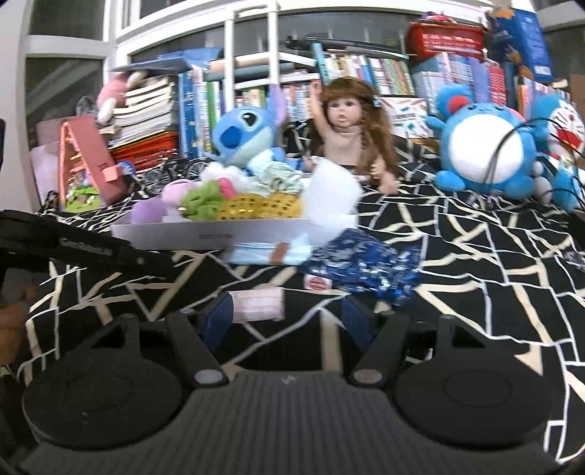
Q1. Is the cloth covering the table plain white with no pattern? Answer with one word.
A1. No

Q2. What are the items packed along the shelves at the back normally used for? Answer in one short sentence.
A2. They are books, which are normally used for reading.

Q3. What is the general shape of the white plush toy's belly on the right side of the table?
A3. Round

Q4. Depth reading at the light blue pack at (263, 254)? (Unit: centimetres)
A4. 25.6 centimetres

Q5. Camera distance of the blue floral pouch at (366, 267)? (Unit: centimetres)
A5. 19.5 centimetres

